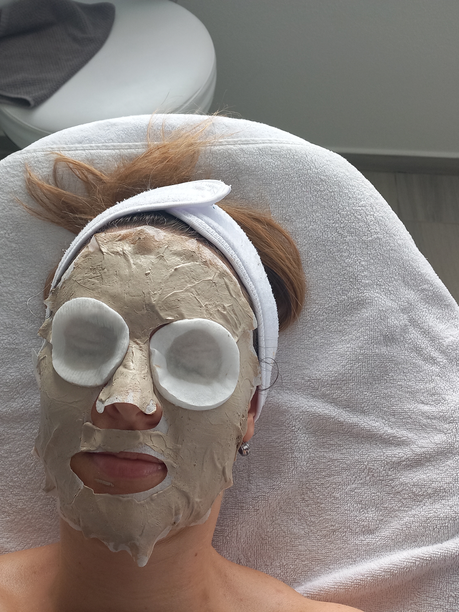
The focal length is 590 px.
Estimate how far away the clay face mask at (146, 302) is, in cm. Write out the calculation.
Edges: (144, 224), (144, 565)
Physical span ≈ 21.6 cm
Span in the image = 565 - 224 = 341 px
Distance from the camera = focal length · physical span / span in the image = 590 · 21.6 / 341 = 37.4 cm
